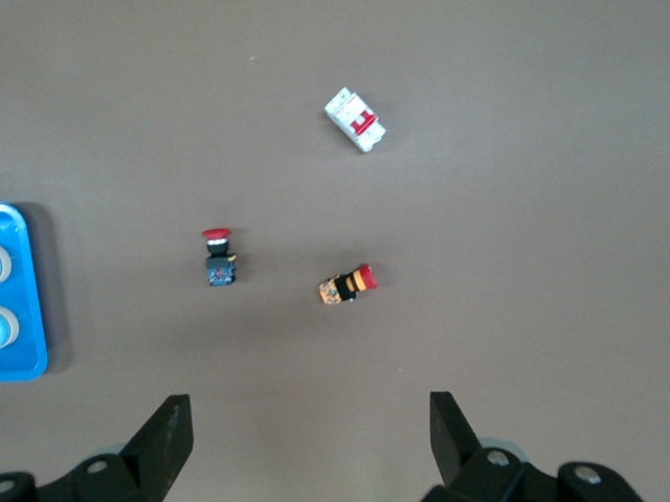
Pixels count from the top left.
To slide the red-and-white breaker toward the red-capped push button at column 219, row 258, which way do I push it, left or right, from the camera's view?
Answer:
Left
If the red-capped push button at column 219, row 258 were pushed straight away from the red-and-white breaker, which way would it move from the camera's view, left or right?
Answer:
Left
